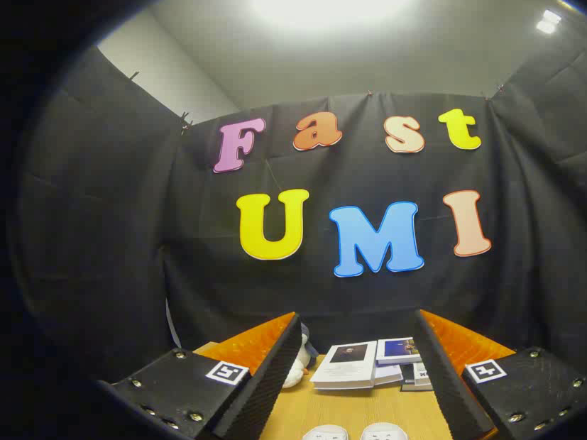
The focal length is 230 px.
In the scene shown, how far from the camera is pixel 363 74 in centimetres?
204.9

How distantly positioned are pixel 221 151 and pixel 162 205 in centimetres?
46.0

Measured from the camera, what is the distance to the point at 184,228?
1120 millimetres

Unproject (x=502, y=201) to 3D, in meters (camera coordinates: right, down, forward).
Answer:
(0.841, -0.095, 0.667)

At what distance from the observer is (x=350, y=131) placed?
3.292ft

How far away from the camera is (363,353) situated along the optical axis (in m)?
0.554

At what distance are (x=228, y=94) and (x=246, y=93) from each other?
0.285 m

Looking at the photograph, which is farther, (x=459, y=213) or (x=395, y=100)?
(x=395, y=100)

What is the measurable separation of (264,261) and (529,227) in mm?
1100

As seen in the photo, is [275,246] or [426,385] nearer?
[426,385]

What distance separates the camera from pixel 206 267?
1.047 metres

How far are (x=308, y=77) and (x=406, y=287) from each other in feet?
8.870

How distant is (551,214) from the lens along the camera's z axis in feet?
1.419

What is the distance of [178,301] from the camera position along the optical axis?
1.050 metres

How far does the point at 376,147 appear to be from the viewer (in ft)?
3.093

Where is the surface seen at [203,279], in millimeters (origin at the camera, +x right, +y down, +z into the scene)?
(-451, 313, 1039)

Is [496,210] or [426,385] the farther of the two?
[496,210]
